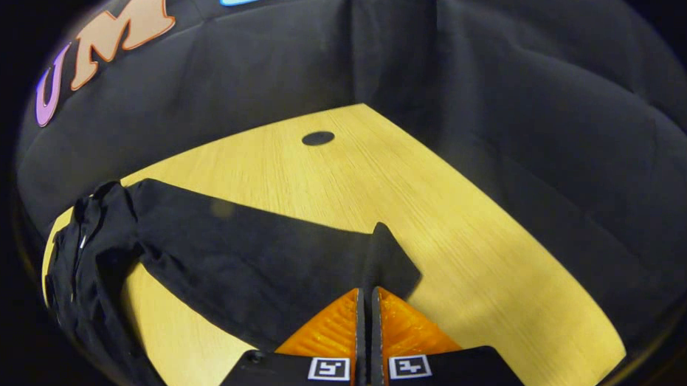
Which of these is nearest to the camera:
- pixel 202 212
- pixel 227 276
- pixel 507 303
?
pixel 507 303

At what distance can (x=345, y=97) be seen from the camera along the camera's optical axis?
21.69 inches

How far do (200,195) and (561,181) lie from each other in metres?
0.739

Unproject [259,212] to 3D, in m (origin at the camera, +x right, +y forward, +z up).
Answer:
(-0.090, 0.250, -0.022)

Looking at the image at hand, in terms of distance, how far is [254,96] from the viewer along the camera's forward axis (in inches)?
18.72

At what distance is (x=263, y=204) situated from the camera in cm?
26.8

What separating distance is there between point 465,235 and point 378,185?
117 millimetres

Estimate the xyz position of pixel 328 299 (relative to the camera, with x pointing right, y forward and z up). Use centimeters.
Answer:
(-1.2, 16.2, -8.7)

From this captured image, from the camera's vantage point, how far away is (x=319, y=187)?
28.3 cm

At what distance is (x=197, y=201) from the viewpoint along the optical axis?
0.274 metres

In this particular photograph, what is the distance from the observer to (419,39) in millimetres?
515

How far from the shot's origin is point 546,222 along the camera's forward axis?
0.496 m

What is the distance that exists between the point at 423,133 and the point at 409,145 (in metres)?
0.432

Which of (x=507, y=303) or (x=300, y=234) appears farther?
(x=300, y=234)

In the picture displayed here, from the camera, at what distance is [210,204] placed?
0.267 m

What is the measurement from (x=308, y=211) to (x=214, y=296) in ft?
0.443

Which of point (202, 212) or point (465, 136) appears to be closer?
point (202, 212)

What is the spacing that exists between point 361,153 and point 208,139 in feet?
1.259

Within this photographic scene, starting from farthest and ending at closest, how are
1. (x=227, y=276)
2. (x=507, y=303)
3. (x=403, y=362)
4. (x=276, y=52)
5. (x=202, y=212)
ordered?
(x=276, y=52) → (x=202, y=212) → (x=227, y=276) → (x=507, y=303) → (x=403, y=362)

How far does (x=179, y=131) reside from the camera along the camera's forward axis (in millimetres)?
459

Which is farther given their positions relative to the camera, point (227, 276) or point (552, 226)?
point (552, 226)

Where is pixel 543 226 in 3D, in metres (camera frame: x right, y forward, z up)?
(0.558, 0.508, -0.095)

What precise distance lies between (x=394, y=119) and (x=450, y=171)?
420 millimetres
